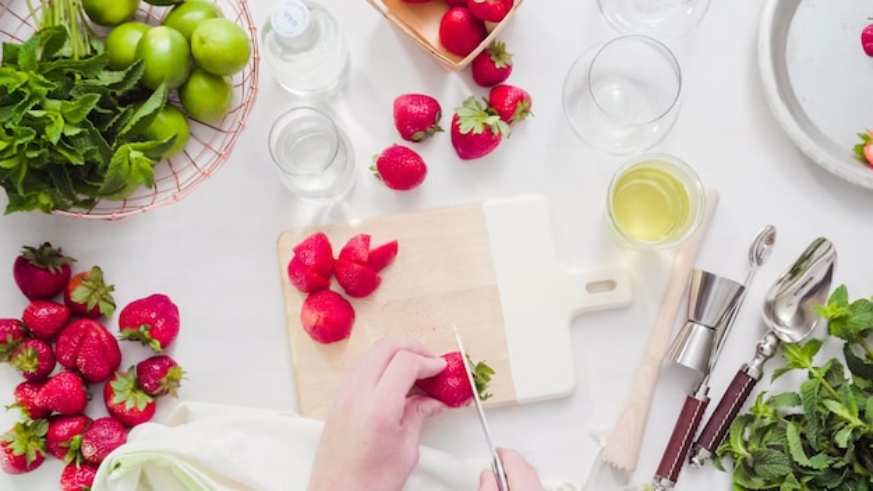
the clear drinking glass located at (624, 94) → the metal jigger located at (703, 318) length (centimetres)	19.0
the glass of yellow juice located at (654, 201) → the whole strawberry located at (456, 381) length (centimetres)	21.3
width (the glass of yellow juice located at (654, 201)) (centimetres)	8.0
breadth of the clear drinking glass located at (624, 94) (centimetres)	9.2
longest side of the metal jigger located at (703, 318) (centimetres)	7.5
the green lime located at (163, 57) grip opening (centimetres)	4.8
